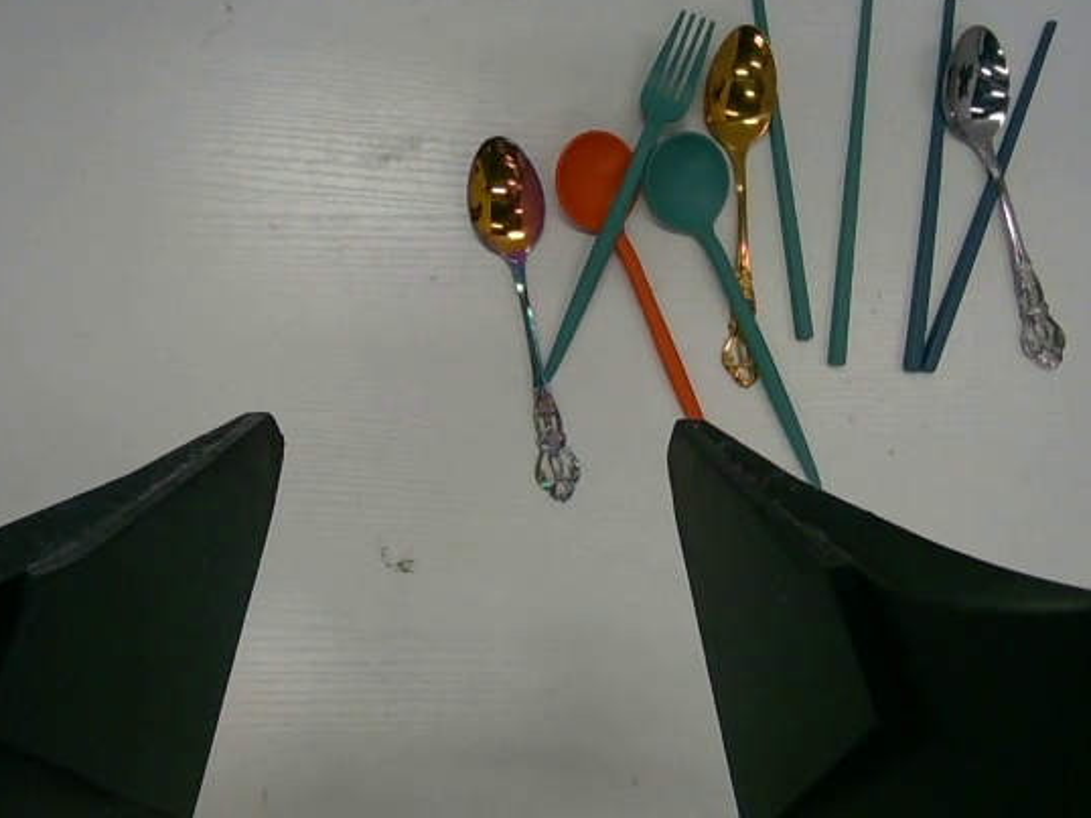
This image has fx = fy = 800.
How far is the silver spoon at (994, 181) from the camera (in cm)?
37.8
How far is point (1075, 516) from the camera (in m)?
0.373
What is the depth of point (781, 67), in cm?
37.7
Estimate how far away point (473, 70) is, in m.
0.367
